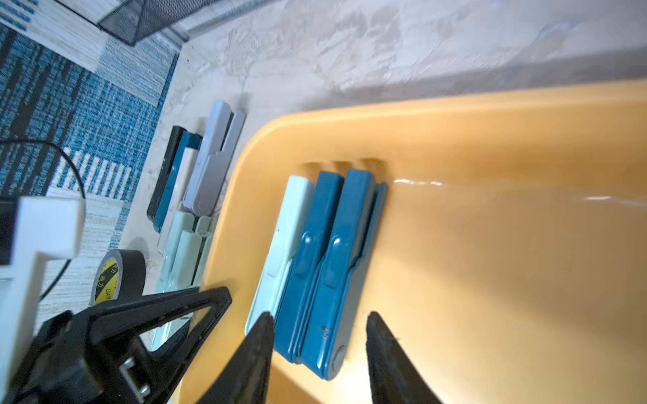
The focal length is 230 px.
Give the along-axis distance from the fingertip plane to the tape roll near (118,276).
Still 19.4cm.

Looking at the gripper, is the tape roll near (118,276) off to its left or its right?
Left for the tape roll near (118,276).

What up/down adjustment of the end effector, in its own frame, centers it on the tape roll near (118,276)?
Move the gripper 16.3cm down.

